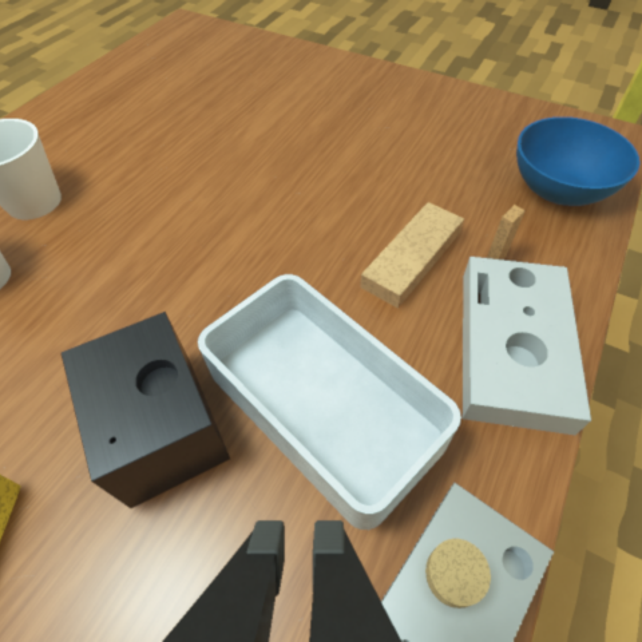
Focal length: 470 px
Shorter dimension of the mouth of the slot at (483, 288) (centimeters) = 1.0 cm
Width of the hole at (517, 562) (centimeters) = 1.9 cm
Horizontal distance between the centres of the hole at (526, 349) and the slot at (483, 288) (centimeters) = 6.8 cm
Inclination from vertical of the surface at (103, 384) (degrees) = 90°
